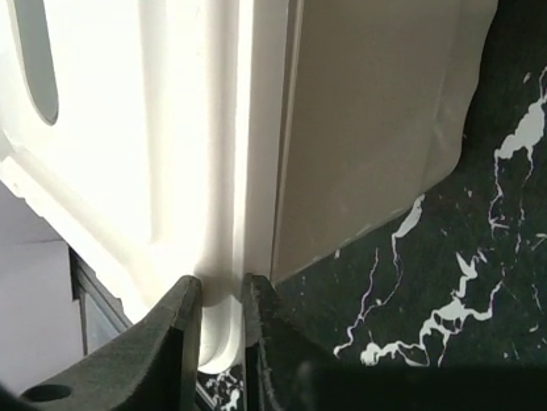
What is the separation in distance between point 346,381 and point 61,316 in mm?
768

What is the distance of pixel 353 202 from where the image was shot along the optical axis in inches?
7.52

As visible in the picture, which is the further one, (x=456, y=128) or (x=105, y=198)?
(x=456, y=128)

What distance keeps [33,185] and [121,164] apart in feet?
0.280

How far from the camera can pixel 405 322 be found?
1.019ft

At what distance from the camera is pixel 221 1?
11.7cm

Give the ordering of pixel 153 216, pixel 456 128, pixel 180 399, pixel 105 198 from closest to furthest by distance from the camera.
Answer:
pixel 180 399, pixel 153 216, pixel 105 198, pixel 456 128

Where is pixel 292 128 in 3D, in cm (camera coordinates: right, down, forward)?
(0.5, -2.0, 14.7)

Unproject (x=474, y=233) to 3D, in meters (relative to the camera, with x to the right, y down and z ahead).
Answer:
(0.092, 0.013, 0.265)

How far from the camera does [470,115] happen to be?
252mm

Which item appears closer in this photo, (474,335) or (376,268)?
(474,335)

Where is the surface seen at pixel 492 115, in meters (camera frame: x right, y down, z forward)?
(0.091, -0.038, 0.243)

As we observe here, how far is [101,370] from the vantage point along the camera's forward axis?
0.081 metres

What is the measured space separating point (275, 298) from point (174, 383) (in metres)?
0.034

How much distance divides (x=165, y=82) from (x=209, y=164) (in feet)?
0.075

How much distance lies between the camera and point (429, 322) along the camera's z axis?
0.978 ft

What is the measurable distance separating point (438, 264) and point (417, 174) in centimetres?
7.7

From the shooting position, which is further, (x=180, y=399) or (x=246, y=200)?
(x=246, y=200)

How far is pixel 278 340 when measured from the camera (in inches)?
3.75

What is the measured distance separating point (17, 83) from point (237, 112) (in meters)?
0.134

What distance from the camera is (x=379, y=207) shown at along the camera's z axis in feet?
0.688

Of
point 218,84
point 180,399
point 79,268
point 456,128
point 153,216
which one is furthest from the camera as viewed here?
point 79,268

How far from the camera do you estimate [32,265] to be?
0.661m
